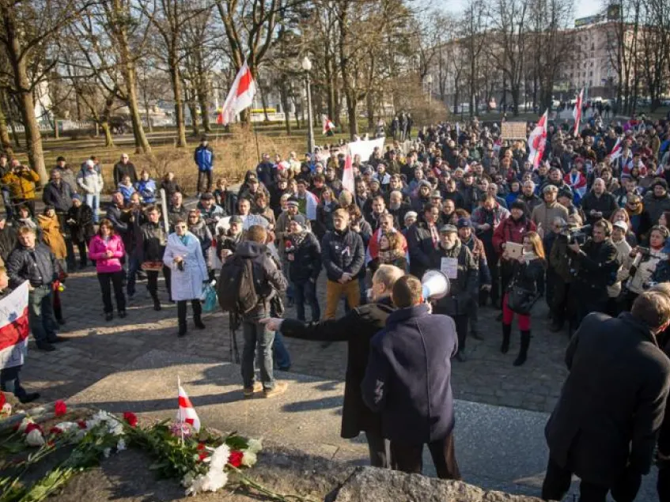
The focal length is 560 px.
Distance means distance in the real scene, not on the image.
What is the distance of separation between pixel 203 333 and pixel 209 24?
112 feet

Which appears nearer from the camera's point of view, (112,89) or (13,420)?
(13,420)

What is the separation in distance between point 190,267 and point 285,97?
47.3 meters

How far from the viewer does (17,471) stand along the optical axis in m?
3.34

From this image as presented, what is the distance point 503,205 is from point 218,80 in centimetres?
5008

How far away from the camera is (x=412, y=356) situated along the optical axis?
3421 mm

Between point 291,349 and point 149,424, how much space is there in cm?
307

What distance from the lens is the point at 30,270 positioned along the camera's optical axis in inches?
294

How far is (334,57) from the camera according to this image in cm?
3278

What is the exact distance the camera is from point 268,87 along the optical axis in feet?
172

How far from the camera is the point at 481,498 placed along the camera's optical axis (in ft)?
8.54

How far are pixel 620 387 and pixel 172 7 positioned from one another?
35826 mm

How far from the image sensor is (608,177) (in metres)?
11.2

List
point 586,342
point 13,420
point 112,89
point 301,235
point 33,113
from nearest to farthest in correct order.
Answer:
1. point 586,342
2. point 13,420
3. point 301,235
4. point 33,113
5. point 112,89

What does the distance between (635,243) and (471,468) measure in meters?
4.40

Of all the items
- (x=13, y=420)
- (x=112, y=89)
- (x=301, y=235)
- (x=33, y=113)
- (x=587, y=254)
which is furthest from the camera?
(x=112, y=89)

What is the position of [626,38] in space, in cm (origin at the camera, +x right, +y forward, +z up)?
(3252, 5918, 2381)

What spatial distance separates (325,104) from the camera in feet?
165

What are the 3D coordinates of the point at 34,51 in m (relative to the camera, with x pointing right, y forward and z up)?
(-9.08, 18.01, 6.07)

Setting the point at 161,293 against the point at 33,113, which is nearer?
the point at 161,293

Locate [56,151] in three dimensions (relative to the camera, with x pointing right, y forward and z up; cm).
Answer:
(-1649, 3519, 595)

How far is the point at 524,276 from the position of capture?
257 inches

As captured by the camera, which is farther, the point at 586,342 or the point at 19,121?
the point at 19,121
